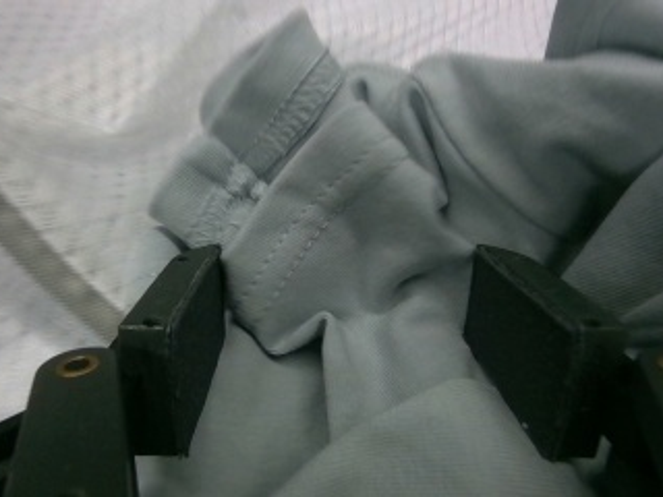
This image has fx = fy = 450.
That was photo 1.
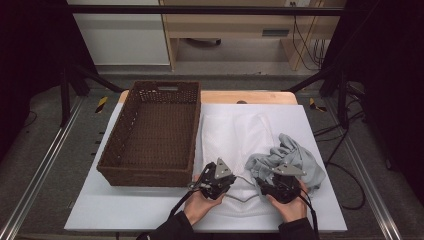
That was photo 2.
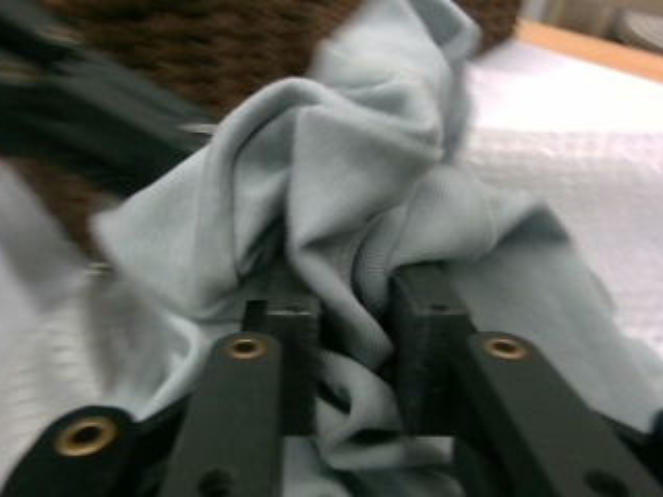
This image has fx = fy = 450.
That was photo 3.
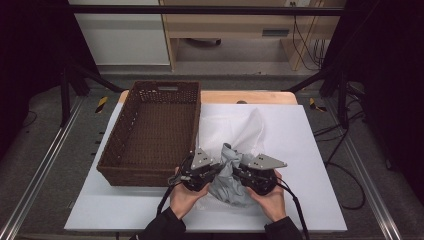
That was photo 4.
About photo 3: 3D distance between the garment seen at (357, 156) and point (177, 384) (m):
0.05
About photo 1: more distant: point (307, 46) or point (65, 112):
point (65, 112)
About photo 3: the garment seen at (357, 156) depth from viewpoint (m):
0.08
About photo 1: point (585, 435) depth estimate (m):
0.07
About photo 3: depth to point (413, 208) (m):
0.09
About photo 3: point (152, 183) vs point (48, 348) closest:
point (152, 183)
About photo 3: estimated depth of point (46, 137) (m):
0.09
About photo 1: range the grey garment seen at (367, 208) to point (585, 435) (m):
0.05
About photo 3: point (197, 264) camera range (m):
0.08
